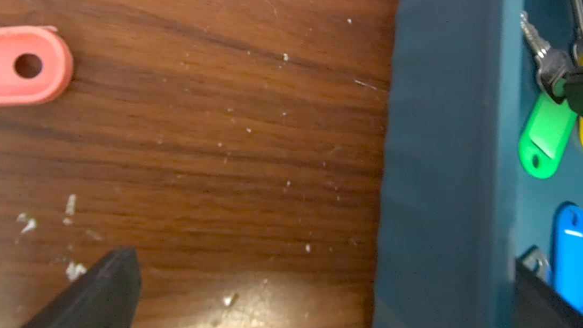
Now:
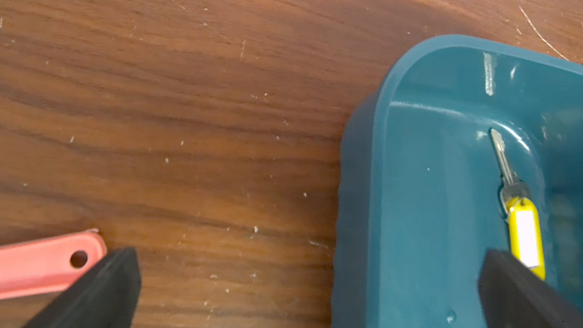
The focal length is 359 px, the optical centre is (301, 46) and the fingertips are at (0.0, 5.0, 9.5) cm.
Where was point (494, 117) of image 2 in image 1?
out of view
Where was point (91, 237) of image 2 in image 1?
[47, 36]
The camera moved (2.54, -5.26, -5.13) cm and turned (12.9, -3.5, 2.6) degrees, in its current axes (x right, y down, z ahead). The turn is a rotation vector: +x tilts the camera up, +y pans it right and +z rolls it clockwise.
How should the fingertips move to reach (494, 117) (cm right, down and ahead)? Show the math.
Match in image 1: out of view, so can't triangulate
Depth by eye ≈ 23.1 cm
Right of the camera ≈ 12.4 cm
Down from the camera ≈ 4.2 cm
From the fingertips = (right, down, depth) - fingertips = (12.4, 4.2, 23.1) - (0.0, 5.0, 9.5) = (12.4, -0.8, 13.6) cm
Is that point where the fingertips would close? no
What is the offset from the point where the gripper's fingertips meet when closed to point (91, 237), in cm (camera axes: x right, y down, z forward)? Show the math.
Match in image 1: (47, 36)
Lens distortion: small, but non-square pixels can throw off triangulation
Depth by eye ≈ 15.0 cm
Right of the camera ≈ -8.8 cm
Down from the camera ≈ 7.4 cm
From the fingertips = (right, down, depth) - fingertips = (-8.8, 7.4, 15.0) - (0.0, 5.0, 9.5) = (-8.8, 2.4, 5.5) cm
Is that point where the fingertips would close? no
